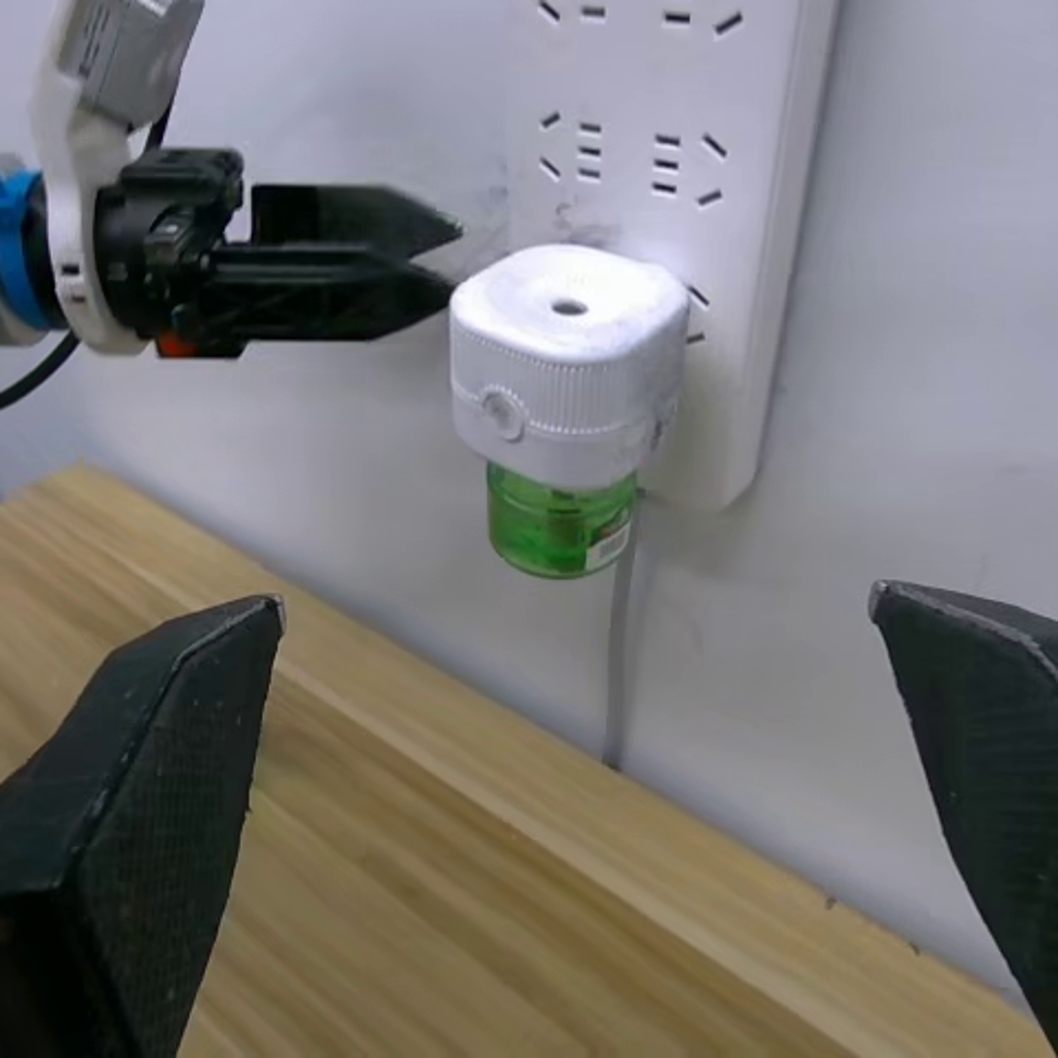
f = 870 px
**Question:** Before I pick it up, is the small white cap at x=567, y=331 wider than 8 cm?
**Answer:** No.

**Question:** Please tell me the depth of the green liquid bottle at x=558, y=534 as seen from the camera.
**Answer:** 23.6 cm.

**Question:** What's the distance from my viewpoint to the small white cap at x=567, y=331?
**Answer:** 20.2 cm.

